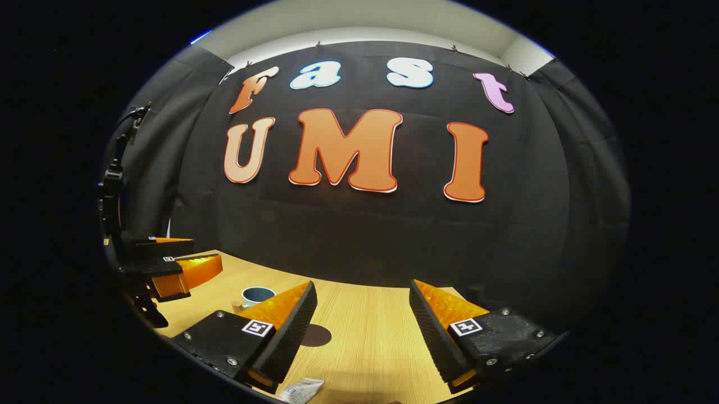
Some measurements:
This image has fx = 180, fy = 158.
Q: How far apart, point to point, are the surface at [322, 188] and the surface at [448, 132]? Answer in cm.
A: 44.2 cm
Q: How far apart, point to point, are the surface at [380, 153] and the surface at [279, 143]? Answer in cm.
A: 35.1 cm
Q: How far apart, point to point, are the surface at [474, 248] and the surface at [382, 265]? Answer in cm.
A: 31.1 cm
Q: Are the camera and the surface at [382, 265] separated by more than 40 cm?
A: yep
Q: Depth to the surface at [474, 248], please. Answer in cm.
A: 49.4 cm
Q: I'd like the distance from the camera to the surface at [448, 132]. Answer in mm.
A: 468 mm
